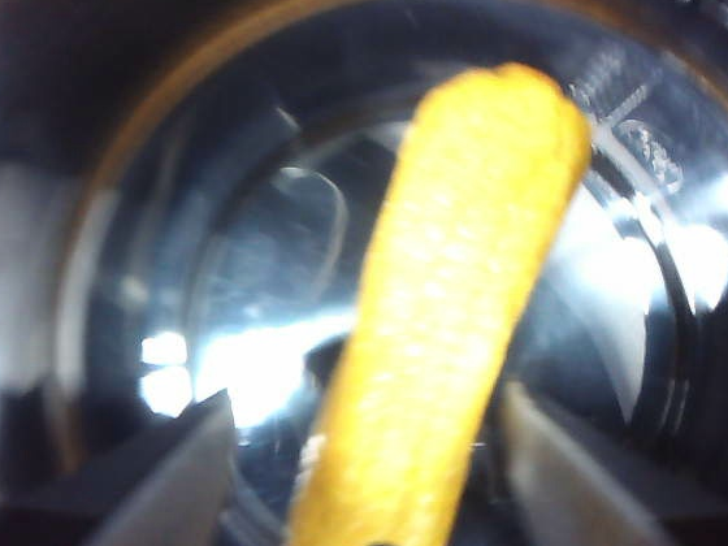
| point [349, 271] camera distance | 147 millimeters |
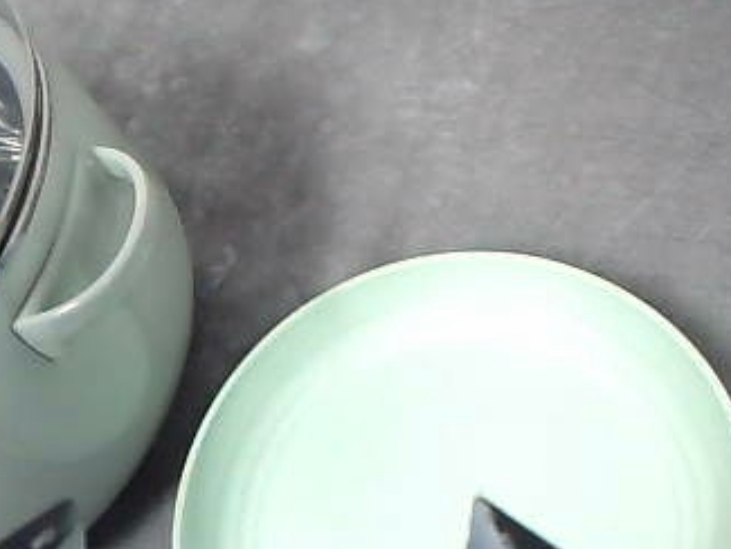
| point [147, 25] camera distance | 568 millimeters |
